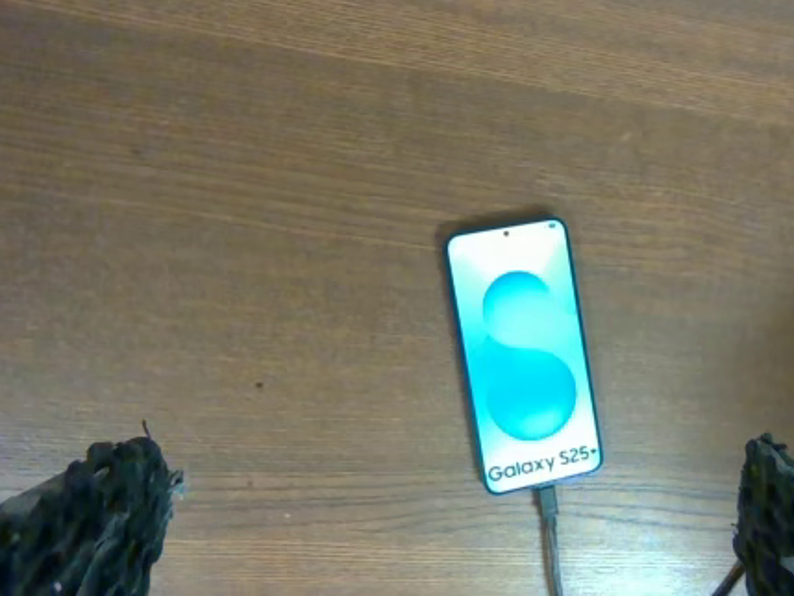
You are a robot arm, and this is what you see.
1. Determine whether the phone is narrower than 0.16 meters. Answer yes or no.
Yes
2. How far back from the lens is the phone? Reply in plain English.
The phone sits about 0.359 meters away.
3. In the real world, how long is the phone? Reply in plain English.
Estimated 0.157 meters.
